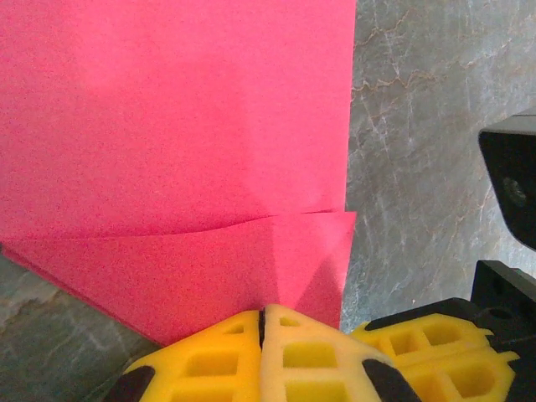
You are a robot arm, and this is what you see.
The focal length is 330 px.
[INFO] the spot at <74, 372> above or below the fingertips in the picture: Below
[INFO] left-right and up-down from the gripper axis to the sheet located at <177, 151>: Left by 2.1 cm, up by 5.0 cm
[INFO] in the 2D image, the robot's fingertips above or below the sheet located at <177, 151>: Below
